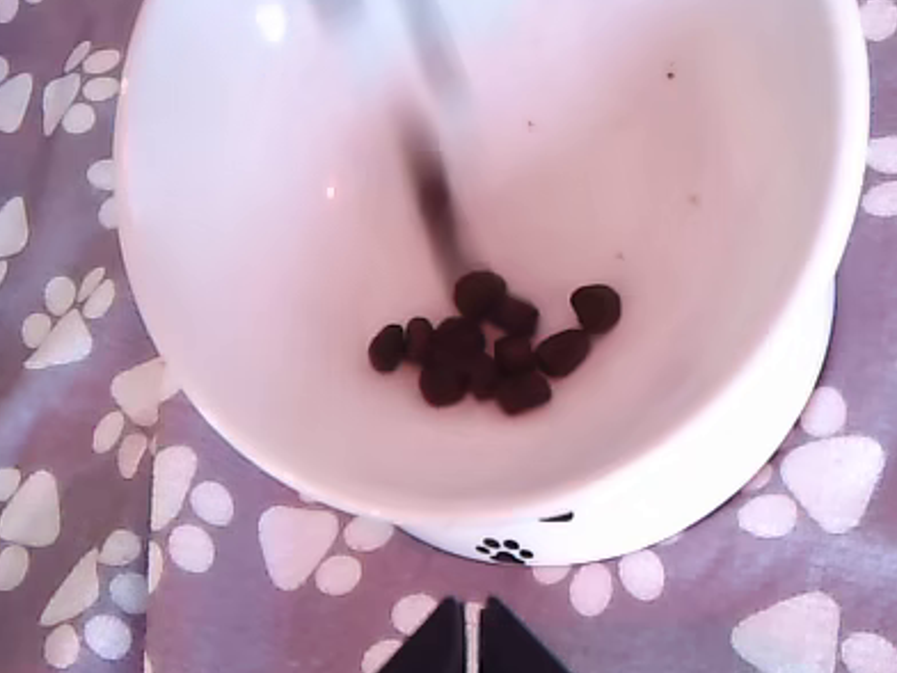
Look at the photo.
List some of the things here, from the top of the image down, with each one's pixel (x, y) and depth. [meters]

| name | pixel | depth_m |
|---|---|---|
| brown kibble piece | [479, 294] | 0.197 |
| brown kibble piece | [598, 307] | 0.188 |
| brown kibble piece | [513, 314] | 0.194 |
| brown kibble piece | [419, 333] | 0.200 |
| brown kibble piece | [458, 339] | 0.194 |
| brown kibble piece | [387, 349] | 0.200 |
| brown kibble piece | [513, 353] | 0.190 |
| brown kibble piece | [559, 355] | 0.188 |
| brown kibble piece | [483, 371] | 0.191 |
| brown kibble piece | [440, 385] | 0.193 |
| brown kibble piece | [529, 390] | 0.187 |

